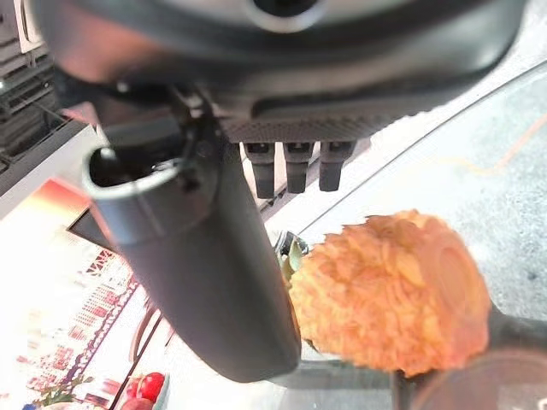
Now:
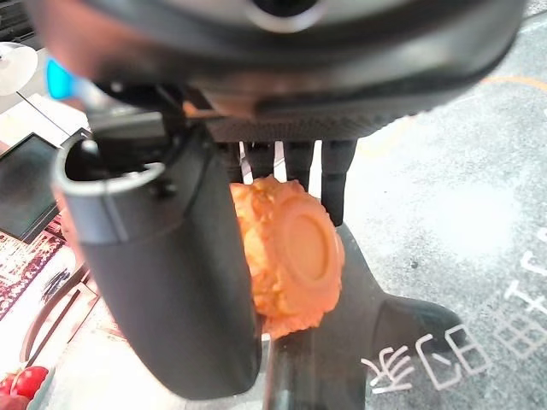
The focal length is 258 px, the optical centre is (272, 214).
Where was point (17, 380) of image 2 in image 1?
[141, 384]
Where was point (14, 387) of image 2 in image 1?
[139, 390]
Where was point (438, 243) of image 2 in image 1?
out of view
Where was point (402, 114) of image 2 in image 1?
on the gripper
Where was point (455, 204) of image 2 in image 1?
out of view
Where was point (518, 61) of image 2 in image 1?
out of view
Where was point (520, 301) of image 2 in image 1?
out of view
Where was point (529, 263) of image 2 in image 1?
out of view
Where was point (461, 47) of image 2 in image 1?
on the gripper
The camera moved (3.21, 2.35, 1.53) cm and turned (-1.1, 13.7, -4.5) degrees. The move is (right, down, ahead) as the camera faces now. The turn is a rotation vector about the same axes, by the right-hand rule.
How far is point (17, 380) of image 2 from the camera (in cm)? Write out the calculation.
Same point in image 1: (141, 384)
Lens distortion: too large to triangulate
Depth ≈ 44.3 cm
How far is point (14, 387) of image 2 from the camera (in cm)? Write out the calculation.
Same point in image 1: (139, 390)
Lens distortion: too large to triangulate
Depth ≈ 43.3 cm
